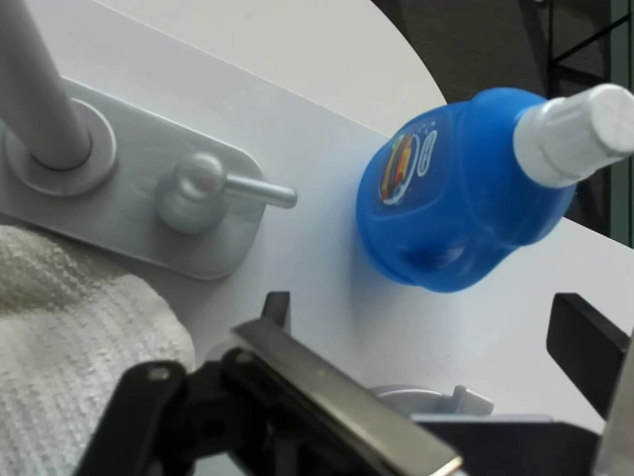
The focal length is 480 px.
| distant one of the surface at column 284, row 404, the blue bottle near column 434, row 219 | the blue bottle near column 434, row 219 |
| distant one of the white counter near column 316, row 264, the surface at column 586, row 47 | the surface at column 586, row 47 |
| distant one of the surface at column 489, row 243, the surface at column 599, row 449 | the surface at column 489, row 243 |
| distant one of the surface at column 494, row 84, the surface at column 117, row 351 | the surface at column 494, row 84 |
